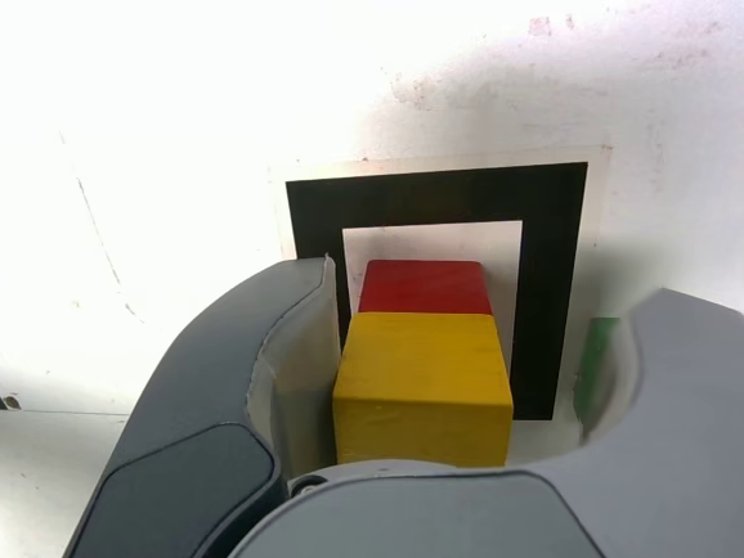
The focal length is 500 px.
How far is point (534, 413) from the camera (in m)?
0.21
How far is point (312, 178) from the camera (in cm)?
17.2
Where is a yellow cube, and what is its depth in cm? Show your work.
Pixel: (422, 386)
Edges: (335, 387), (509, 390)
Apparent size = √((509 - 335)² + (390 - 387)²) = 174 px
Physical size ≈ 4.0 cm
Distance = focal length × physical size / apparent size = 500 × 4.0 / 174 = 11.5 cm
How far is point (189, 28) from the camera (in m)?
0.15
